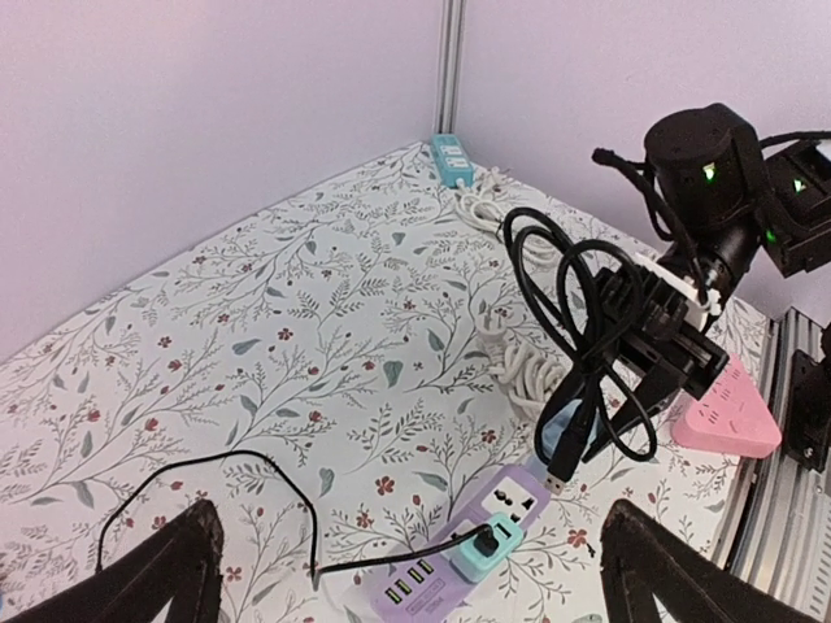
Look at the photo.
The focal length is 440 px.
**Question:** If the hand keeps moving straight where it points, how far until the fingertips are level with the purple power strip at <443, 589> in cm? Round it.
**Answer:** 9 cm.

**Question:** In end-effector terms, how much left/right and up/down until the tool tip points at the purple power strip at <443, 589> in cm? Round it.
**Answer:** 2 cm to the right, 20 cm down.

